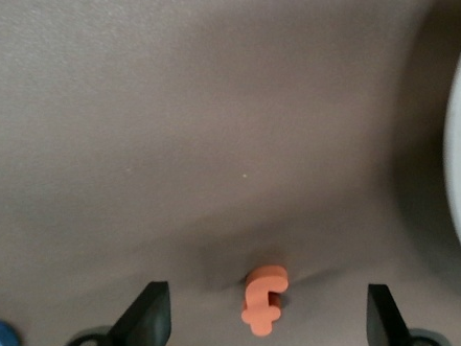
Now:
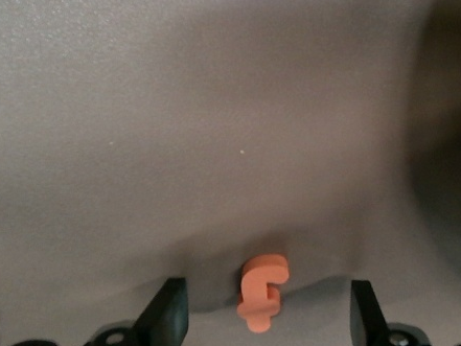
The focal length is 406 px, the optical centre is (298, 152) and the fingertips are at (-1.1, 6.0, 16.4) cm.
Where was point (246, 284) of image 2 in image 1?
[249, 293]
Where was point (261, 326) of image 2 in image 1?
[264, 330]
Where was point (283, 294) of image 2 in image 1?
[283, 298]
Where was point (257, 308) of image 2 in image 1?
[260, 314]
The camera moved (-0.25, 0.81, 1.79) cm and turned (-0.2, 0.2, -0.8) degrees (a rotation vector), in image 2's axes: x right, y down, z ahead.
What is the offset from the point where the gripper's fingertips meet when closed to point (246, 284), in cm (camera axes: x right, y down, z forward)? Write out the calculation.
Same point in image 1: (249, 293)
Lens distortion: small
With the camera's turn undone = (249, 293) rotated by (0.2, -0.2, 0.8) degrees = (246, 291)
Shift in y = 291 - 284 = 7 px, too small to triangulate
Depth ≈ 15.0 cm
Right of the camera = (x - centre x) × depth / focal length = (246 - 298) × 15.0 / 406 = -1.9 cm
Down from the camera = (y - centre y) × depth / focal length = (284 - 152) × 15.0 / 406 = 4.9 cm
Offset = (right, down, depth) - fingertips = (-1.9, 4.9, 15.0) - (-1.1, 6.0, 16.4) = (-0.8, -1.1, -1.4) cm
Between the fingers? maybe
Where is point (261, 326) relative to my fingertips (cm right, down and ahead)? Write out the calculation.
Same point in image 1: (264, 330)
Lens distortion: small
With the camera's turn undone = (264, 330) rotated by (0.2, -0.2, 0.8) degrees = (260, 328)
Shift in y = 328 - 326 = 2 px, too small to triangulate
Depth ≈ 15.5 cm
Right of the camera = (x - centre x) × depth / focal length = (261 - 298) × 15.5 / 406 = -1.4 cm
Down from the camera = (y - centre y) × depth / focal length = (326 - 152) × 15.5 / 406 = 6.6 cm
Offset = (right, down, depth) - fingertips = (-1.4, 6.6, 15.5) - (-1.1, 6.0, 16.4) = (-0.3, 0.6, -0.9) cm
Between the fingers? yes
